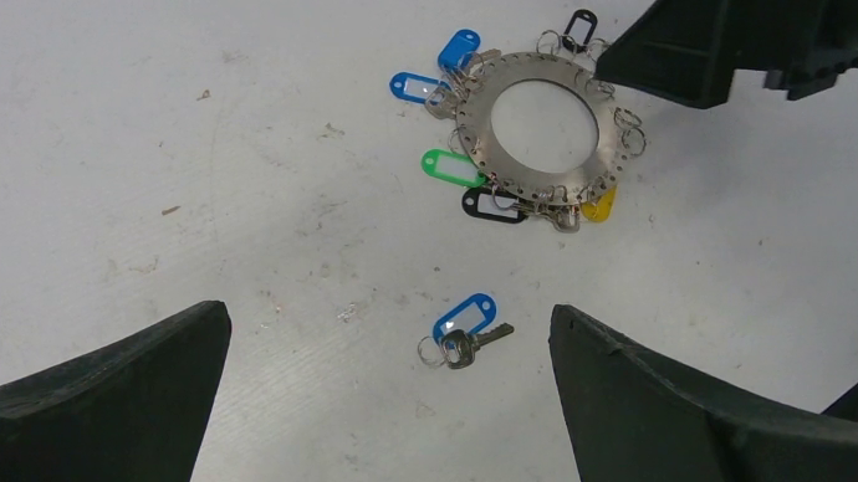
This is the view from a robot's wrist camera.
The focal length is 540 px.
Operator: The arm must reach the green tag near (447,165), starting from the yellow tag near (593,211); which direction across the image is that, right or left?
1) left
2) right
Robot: 1
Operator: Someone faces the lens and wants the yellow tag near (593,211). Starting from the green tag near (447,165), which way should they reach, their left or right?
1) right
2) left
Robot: 2
